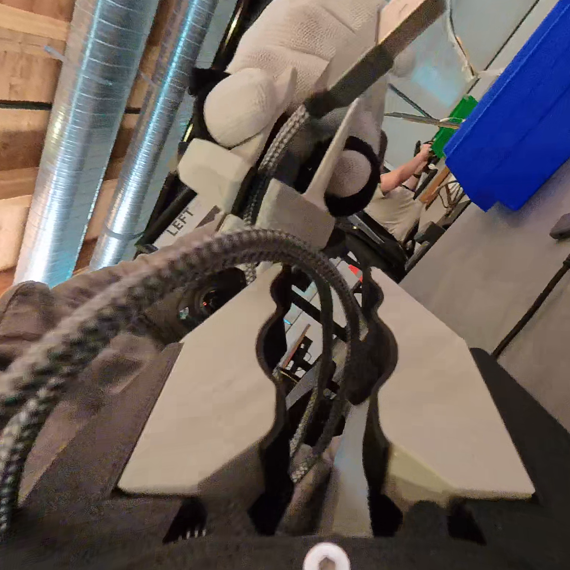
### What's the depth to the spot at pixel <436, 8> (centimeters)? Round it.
The spot at pixel <436, 8> sits about 7cm away.

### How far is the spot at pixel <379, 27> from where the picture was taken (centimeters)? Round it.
Depth: 8cm.

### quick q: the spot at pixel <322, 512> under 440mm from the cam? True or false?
true

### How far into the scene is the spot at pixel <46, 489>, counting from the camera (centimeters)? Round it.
Around 6cm.

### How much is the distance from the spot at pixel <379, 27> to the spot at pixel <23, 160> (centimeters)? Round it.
roughly 431cm

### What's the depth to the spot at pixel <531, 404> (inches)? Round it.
Roughly 3in.

